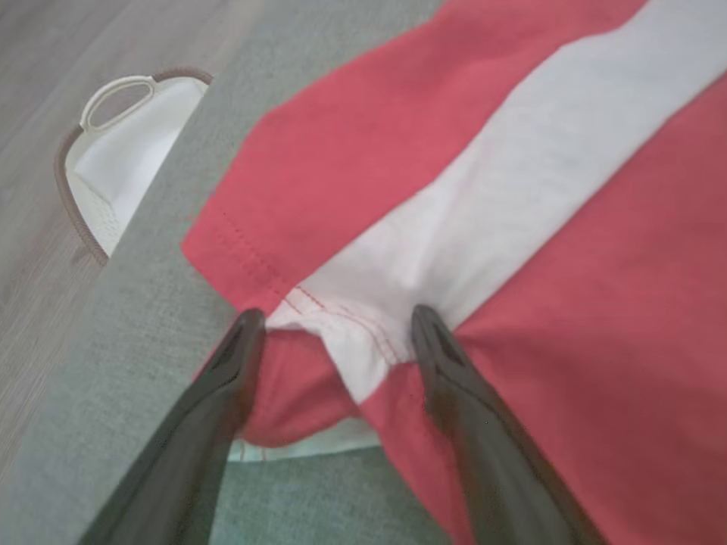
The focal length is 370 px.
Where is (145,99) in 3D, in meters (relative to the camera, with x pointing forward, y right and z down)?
(0.498, -0.304, -0.242)

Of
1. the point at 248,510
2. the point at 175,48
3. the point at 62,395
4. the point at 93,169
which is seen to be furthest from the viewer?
the point at 175,48

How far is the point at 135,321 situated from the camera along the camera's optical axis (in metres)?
0.136

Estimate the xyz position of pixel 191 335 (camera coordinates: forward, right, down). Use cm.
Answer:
(12.7, -6.2, 2.3)

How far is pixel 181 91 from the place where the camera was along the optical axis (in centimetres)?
50.2

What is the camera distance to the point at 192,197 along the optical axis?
0.511ft

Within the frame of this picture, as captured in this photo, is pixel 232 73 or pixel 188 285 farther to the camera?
pixel 232 73

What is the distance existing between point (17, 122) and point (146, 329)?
1005 millimetres

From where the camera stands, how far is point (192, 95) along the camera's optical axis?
19.71 inches

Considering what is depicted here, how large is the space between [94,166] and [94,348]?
46.1 centimetres

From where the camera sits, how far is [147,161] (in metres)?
0.515

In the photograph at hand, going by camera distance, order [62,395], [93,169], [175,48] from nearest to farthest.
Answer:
[62,395], [93,169], [175,48]

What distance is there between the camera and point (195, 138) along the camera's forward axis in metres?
0.172

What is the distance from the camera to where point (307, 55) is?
176 millimetres

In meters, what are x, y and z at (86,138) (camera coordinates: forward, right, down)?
(0.469, -0.370, -0.181)

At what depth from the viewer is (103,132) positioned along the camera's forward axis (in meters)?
0.477

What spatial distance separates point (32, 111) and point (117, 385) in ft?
3.294

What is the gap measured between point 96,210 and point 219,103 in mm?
394

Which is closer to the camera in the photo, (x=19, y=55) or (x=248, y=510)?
(x=248, y=510)

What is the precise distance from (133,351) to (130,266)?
0.129 feet

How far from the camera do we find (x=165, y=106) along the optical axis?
1.666 feet

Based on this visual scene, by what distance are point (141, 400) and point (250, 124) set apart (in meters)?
0.122

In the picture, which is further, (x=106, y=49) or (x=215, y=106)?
(x=106, y=49)
